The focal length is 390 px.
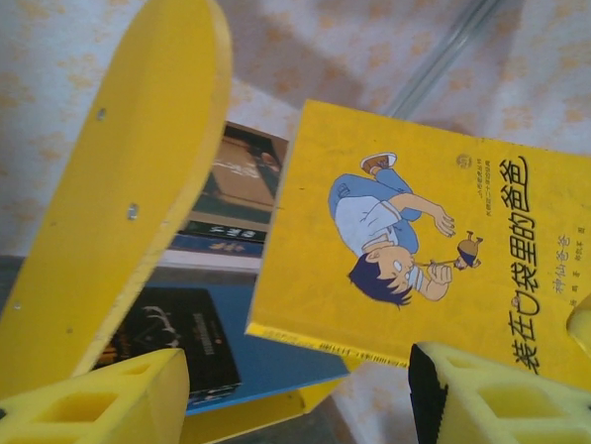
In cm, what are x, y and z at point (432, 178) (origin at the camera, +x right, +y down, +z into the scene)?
(8.3, -2.6, 23.6)

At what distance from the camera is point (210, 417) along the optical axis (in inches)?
24.55

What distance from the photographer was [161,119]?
0.840ft

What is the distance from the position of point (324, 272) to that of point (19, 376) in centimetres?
38.2

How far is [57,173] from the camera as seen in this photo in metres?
0.59

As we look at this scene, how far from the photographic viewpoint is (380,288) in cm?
21.1

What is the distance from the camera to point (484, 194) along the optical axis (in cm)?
23.3

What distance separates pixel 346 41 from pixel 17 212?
600mm

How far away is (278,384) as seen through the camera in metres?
0.59

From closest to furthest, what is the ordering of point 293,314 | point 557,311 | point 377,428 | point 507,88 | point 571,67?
point 293,314
point 557,311
point 571,67
point 507,88
point 377,428

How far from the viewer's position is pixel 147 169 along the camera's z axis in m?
0.26

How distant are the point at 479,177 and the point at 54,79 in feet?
1.71

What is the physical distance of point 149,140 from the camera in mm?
263

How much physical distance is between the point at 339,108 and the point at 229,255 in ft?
0.43

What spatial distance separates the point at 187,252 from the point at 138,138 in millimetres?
90

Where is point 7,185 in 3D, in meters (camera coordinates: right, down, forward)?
(-0.420, -0.053, 0.565)

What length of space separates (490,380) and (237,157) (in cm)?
30.8

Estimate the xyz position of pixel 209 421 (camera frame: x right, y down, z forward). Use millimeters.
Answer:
(-137, 317, 617)

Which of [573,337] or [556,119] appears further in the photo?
[556,119]

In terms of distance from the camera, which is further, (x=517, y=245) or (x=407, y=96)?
(x=407, y=96)

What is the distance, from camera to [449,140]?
245mm

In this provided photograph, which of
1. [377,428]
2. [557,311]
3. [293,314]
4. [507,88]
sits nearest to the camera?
[293,314]
